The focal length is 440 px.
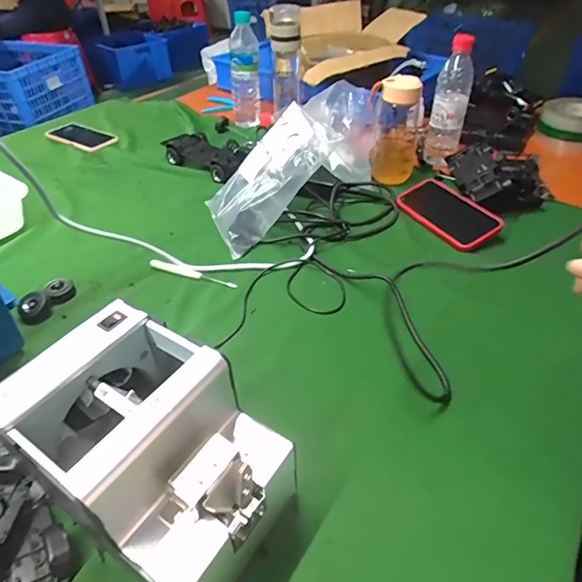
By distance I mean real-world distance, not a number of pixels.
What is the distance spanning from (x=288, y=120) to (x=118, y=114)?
65.3cm

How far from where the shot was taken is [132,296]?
1.946 ft

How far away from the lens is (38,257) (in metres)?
0.659

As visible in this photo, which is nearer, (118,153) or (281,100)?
(118,153)

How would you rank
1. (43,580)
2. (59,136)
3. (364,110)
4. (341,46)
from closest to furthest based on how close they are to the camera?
(43,580)
(364,110)
(59,136)
(341,46)

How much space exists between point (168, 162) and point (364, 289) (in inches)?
20.46

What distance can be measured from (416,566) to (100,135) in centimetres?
103.3

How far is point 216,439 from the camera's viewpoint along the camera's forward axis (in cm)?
31.4

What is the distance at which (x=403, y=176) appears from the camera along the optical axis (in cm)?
81.3

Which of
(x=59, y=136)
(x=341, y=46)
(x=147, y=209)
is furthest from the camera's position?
(x=341, y=46)

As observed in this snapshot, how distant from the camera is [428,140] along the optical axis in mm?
885

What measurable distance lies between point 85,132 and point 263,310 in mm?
739

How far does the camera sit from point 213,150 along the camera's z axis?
2.890 feet

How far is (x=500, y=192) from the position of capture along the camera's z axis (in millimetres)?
705

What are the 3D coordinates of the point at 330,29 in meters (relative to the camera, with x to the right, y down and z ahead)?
(0.113, -0.749, 1.251)

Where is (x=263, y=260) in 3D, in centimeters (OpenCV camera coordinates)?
(-4.1, -4.5, 64.6)

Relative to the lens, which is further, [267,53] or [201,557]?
[267,53]

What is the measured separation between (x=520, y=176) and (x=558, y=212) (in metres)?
0.099

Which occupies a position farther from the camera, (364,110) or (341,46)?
(341,46)

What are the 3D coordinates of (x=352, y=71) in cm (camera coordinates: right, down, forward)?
(14.4, -51.4, 102.4)

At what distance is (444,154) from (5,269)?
2.659ft

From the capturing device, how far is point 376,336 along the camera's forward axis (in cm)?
51.8

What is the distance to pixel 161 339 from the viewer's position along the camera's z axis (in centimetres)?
34.8
